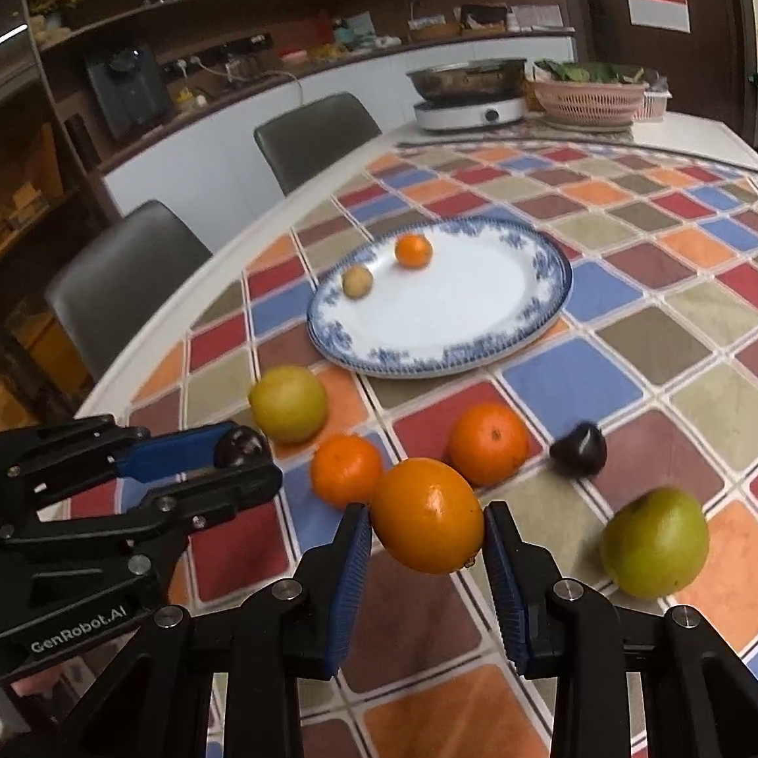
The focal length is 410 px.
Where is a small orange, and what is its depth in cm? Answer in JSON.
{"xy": [425, 514], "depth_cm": 10.4}
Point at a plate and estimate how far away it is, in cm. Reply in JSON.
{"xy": [494, 285], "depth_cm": 31.6}
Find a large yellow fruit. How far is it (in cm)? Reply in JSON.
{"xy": [289, 401], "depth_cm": 22.8}
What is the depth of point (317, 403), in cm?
23.9
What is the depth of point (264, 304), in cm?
38.3
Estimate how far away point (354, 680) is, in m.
0.156
